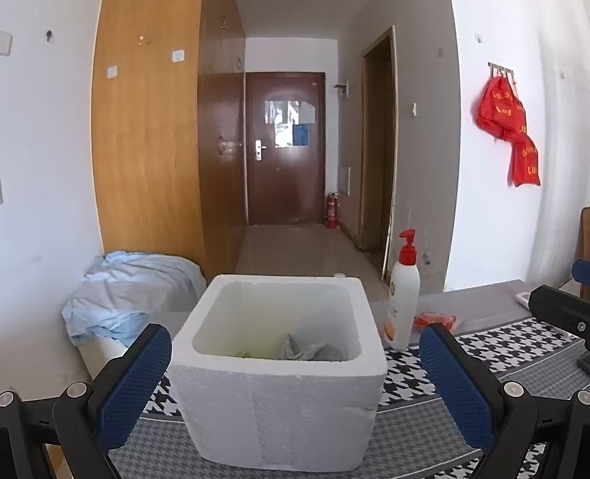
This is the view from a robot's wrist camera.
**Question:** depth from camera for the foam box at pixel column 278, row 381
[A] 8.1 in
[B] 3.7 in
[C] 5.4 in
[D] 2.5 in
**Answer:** A

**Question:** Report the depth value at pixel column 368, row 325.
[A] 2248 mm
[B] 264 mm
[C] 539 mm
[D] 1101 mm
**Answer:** B

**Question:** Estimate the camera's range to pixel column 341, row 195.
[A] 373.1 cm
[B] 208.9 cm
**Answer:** A

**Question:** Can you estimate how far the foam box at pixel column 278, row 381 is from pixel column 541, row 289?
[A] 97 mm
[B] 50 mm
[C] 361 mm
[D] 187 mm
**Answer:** D

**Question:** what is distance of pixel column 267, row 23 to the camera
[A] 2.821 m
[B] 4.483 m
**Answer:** A

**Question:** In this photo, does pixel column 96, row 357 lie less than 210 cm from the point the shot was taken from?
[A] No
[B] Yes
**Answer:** B

